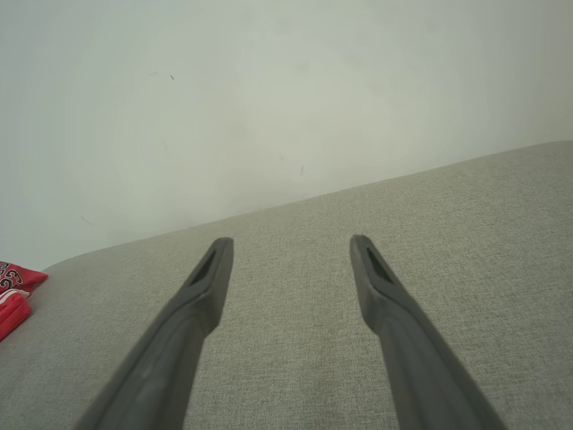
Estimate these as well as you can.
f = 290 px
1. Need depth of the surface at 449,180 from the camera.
0.357 metres
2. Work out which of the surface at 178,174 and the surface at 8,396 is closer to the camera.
The surface at 8,396
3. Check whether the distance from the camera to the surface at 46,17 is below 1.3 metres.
Yes
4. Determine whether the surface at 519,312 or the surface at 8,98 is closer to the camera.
The surface at 519,312
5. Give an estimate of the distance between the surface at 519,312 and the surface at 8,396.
0.446 metres
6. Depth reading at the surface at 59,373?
0.280 metres
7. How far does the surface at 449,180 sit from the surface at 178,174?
0.512 metres
